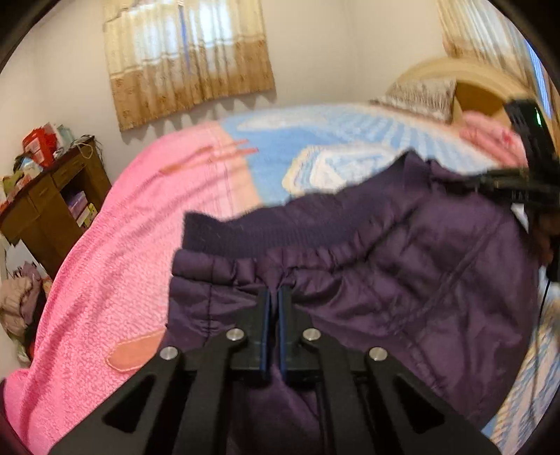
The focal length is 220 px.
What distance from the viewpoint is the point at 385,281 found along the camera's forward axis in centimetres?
16.5

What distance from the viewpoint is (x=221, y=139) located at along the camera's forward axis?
696mm

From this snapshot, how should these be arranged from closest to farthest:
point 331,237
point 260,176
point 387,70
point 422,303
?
point 422,303 < point 331,237 < point 260,176 < point 387,70

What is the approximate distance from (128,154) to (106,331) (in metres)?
2.06

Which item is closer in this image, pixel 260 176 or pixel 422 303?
pixel 422 303

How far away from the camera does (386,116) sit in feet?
2.89

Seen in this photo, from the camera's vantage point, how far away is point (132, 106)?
1313mm

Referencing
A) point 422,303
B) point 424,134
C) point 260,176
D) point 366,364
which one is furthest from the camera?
point 424,134

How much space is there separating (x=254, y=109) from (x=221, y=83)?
425mm

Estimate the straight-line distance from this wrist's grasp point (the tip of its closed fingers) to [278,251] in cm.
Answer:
5.9

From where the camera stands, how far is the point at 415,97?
3.428 feet

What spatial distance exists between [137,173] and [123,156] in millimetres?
1576

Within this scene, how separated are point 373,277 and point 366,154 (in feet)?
1.39

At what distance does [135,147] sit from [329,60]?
2100mm

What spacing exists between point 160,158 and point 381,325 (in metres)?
0.74

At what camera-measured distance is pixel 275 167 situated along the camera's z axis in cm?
45.8

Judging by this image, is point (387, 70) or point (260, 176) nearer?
point (260, 176)

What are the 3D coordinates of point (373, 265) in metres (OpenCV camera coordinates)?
(0.089, 0.024, 0.177)

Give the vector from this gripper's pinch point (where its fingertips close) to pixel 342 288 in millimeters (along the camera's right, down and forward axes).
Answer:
(56, 6, 35)

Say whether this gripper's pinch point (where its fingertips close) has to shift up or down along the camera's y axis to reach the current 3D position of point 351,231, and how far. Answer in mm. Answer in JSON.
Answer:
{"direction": "up", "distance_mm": 41}

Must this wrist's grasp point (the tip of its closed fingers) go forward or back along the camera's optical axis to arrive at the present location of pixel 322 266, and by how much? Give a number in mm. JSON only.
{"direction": "forward", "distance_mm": 46}

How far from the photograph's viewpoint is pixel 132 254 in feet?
0.89

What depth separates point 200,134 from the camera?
81.4 centimetres

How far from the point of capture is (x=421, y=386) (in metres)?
0.04

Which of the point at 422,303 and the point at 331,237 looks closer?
the point at 422,303

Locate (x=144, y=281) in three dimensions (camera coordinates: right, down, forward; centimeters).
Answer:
(-16.6, 5.5, 23.8)

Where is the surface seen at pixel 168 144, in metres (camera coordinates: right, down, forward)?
(-0.447, -0.398, 0.773)
